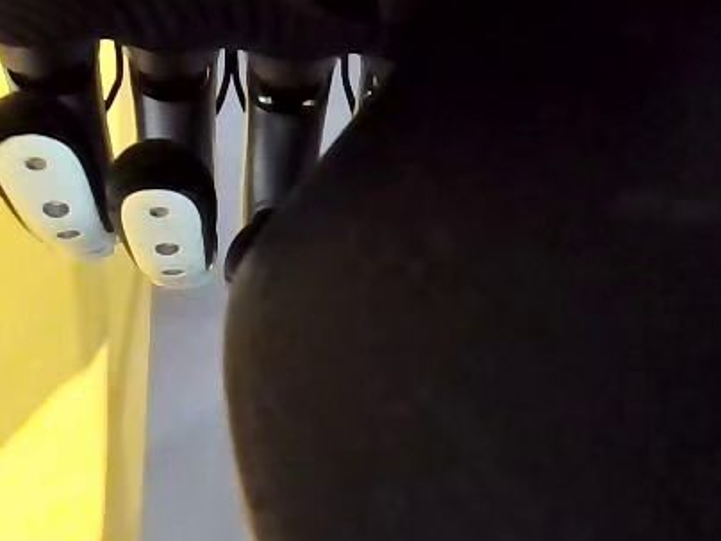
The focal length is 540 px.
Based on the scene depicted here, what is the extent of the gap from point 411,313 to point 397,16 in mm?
40

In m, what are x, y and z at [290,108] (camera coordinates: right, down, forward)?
(-0.014, -0.032, 0.109)

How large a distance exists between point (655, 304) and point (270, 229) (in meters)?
0.053

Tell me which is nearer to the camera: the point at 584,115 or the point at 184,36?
the point at 584,115

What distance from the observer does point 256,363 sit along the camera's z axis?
8.1 centimetres

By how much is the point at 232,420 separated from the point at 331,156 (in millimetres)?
44

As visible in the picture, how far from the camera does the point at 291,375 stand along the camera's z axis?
7.8 centimetres

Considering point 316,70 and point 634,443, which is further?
point 316,70

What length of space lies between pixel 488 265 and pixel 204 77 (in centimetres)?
8.0

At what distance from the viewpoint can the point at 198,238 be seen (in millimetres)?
117

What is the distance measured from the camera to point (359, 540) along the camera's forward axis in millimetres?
69

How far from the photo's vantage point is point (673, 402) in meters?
0.053

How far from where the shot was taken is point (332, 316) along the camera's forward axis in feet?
0.244

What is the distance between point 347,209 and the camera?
0.077 meters

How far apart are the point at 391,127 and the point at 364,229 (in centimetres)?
1.6

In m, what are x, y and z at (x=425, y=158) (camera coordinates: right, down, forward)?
(0.008, -0.014, 0.070)

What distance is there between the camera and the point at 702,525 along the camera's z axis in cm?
5.0

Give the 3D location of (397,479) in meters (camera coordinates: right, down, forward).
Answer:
(0.004, 0.026, 0.066)

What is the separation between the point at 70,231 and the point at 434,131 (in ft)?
0.285

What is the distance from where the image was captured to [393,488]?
66mm

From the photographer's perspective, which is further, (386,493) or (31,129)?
(31,129)
